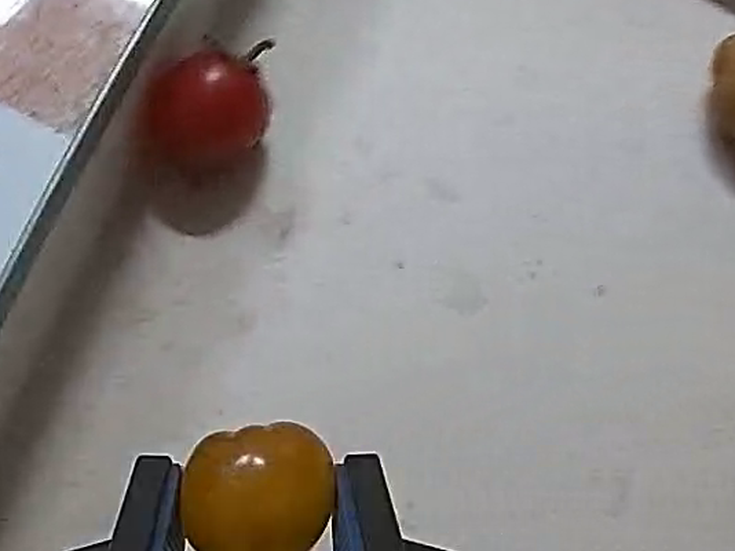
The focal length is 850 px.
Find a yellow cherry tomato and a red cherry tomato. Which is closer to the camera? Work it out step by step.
Yellow cherry tomato: pixel (253, 486), depth ≈ 11.2 cm
Red cherry tomato: pixel (208, 108), depth ≈ 15.4 cm
Compare the depths: 11.2 < 15.4
Closer to the camera: yellow cherry tomato
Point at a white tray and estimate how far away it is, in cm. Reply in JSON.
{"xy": [492, 256], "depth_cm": 16.6}
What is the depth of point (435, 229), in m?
0.168
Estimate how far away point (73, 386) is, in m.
0.152
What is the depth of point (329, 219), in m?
0.167
